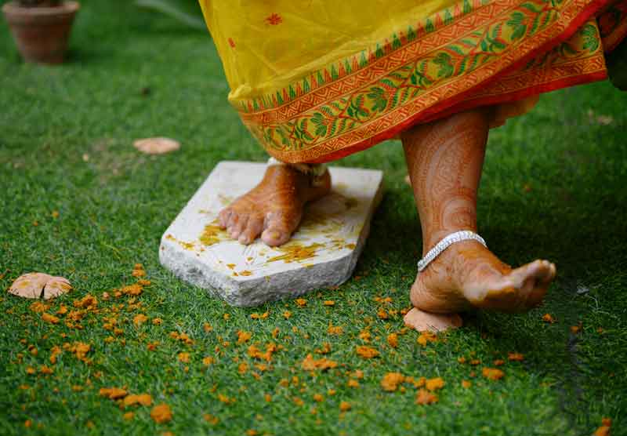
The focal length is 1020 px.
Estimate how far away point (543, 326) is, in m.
1.446
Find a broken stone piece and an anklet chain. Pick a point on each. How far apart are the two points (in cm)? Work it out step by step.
Broken stone piece: pixel (259, 260), depth ≈ 154.1 cm
Anklet chain: pixel (447, 245), depth ≈ 139.2 cm
Gap in the image plane ≈ 26.4 cm
Depth gap = 154.1 − 139.2 = 14.9 cm
Distance = √(gap in the image plane² + depth gap²) = √(26.4² + 14.9²) = 30.3 cm
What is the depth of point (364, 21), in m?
1.394
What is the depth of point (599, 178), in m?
1.904
